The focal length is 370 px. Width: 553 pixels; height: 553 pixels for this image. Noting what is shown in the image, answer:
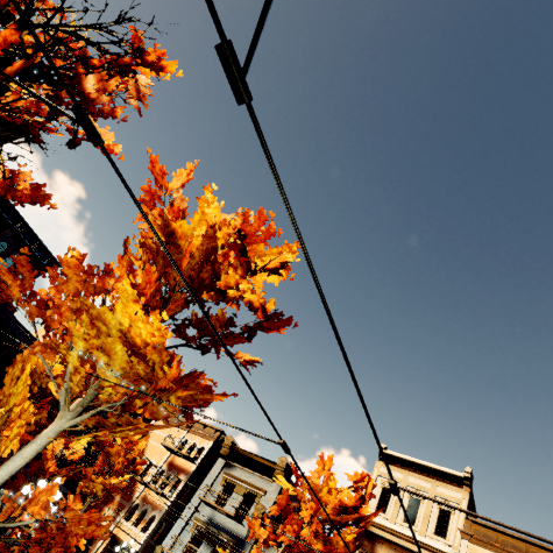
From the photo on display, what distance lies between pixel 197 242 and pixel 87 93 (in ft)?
10.2

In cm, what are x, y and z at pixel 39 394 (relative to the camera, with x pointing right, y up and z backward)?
(-1271, -634, -2150)

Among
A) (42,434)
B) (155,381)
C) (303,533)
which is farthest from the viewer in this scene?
(303,533)

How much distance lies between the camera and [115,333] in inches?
265

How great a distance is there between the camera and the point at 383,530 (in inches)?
765

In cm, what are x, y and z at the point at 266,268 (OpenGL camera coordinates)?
(-21, 21, -915)

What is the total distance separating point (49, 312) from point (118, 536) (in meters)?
25.9

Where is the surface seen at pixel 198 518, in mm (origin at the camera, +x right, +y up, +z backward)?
(-4727, -15088, -24002)

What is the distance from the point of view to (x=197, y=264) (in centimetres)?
748

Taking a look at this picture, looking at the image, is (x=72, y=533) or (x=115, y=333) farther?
(x=72, y=533)

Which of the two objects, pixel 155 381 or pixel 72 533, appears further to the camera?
pixel 72 533

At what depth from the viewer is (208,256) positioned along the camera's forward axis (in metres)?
7.31

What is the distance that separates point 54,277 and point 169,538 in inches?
925

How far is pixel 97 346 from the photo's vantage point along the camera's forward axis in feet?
22.6

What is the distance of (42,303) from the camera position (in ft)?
23.6

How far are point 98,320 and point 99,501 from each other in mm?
22878

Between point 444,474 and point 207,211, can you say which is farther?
point 444,474

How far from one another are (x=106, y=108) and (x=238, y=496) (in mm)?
24658

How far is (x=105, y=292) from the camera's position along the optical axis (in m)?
7.46

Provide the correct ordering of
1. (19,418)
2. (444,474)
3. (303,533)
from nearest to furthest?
(19,418) → (303,533) → (444,474)

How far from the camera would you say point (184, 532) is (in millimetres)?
23899

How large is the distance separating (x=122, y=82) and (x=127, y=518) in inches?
1120

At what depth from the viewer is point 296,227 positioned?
2064 mm
